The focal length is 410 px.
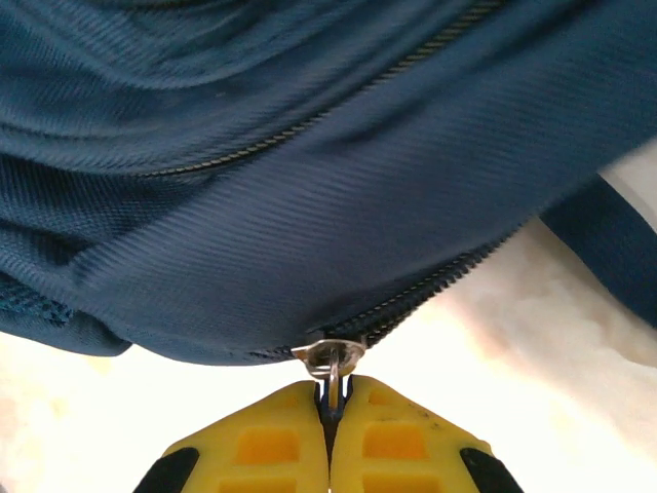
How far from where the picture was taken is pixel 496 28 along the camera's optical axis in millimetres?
63

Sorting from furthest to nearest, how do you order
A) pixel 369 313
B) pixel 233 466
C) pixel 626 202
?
pixel 626 202
pixel 369 313
pixel 233 466

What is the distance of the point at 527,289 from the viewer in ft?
0.513

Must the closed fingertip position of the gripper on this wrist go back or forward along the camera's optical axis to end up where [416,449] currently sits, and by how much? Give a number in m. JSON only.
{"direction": "back", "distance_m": 0.025}

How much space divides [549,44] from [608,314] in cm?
12.3

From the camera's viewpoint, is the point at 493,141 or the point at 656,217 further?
the point at 656,217

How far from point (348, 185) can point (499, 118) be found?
0.026 m

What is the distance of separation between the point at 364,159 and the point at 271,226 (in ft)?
0.063

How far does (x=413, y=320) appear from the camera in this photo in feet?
0.547

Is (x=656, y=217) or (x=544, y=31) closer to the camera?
(x=544, y=31)

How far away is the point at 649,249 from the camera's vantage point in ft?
0.448

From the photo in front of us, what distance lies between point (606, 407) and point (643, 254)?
0.057 metres

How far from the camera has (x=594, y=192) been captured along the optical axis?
14.4 cm

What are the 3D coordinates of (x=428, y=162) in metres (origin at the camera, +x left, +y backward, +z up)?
(-0.016, -0.066, 0.014)

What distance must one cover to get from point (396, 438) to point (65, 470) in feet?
0.731

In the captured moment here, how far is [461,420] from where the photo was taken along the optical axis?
160 mm

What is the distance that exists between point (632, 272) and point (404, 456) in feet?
0.390

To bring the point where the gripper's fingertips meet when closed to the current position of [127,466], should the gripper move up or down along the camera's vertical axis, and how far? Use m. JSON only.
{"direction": "down", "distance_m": 0.073}

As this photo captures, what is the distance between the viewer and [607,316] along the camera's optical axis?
0.148m

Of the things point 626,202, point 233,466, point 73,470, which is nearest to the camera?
point 233,466

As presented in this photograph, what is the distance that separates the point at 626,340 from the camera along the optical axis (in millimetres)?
146

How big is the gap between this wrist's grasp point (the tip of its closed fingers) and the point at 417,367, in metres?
0.081

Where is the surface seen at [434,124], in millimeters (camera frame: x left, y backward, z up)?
(-17, -65, 20)

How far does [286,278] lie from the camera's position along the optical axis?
2.93 inches

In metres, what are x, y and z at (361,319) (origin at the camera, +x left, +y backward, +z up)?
(-0.007, -0.083, -0.014)

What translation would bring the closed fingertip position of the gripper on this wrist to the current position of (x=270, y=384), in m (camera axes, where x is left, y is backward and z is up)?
(0.027, -0.087, -0.024)

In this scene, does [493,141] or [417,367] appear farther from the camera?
[417,367]
